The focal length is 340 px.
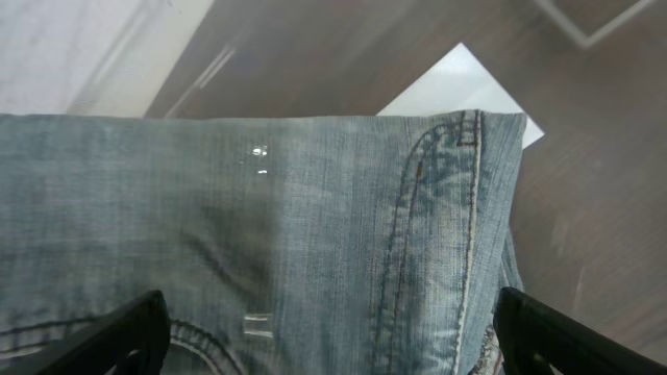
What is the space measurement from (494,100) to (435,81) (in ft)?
0.124

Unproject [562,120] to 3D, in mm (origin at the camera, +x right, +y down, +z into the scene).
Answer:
(121, -36, 178)

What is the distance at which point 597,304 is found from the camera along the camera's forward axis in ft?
0.539

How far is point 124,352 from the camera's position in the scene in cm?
7.6

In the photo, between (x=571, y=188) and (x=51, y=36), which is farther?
(x=51, y=36)

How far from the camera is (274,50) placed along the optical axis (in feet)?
0.859

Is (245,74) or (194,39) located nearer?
(245,74)

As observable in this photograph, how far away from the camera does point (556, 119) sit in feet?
0.589

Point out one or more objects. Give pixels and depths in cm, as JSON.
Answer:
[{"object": "white label", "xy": [458, 84], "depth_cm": 20.7}]

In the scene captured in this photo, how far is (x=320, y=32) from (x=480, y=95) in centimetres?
11.9

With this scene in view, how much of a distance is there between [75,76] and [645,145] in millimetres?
414

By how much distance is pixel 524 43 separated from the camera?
0.190 metres

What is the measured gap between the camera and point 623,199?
0.163 metres

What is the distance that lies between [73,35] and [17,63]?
0.047 meters

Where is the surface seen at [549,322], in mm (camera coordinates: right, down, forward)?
(47, 29, 73)

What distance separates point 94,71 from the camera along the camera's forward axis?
0.306m

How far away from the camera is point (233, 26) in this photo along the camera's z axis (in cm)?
28.7

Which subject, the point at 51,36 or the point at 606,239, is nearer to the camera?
the point at 606,239
